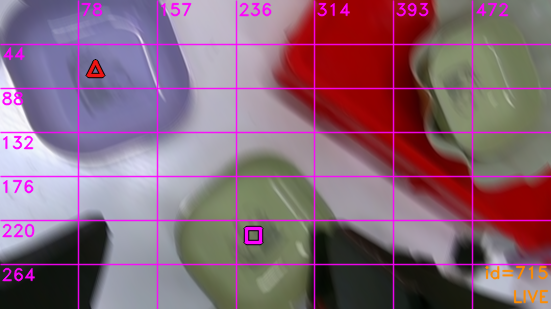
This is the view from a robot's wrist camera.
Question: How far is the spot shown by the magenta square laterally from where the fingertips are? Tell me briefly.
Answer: Roughly 1.0 in right.

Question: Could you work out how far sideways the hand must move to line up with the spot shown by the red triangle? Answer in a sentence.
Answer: My estimate is 4.8 in left.

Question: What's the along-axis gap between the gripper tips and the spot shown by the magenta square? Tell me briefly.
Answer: 5.5 in in the pointing direction.

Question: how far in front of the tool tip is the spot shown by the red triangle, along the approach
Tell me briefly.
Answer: Estimated 9.2 in.

